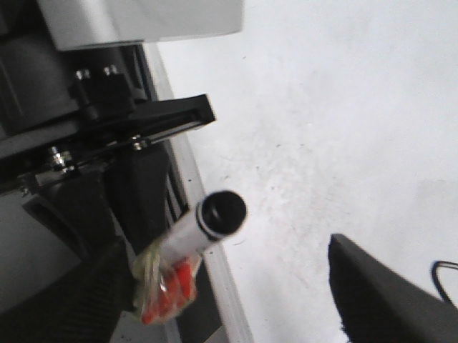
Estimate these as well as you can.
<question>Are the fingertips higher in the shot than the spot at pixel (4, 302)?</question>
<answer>Yes.</answer>
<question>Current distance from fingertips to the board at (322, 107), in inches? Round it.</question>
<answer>8 inches.</answer>
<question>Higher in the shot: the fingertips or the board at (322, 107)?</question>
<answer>The board at (322, 107).</answer>
